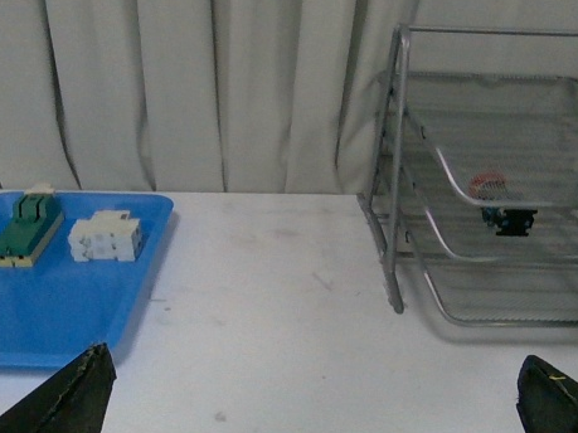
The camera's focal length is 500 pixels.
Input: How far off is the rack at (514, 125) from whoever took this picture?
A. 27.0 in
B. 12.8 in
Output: A
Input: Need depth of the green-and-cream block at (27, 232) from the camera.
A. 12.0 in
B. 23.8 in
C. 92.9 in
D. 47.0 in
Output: B
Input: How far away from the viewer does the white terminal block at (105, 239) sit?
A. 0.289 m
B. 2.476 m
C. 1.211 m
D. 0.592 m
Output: D
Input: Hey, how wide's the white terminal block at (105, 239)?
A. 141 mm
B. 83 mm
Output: B
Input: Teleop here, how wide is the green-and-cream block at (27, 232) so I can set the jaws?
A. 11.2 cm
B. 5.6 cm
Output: B
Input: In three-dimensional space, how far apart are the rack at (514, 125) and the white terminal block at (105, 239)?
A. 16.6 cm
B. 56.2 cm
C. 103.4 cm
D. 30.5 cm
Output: B
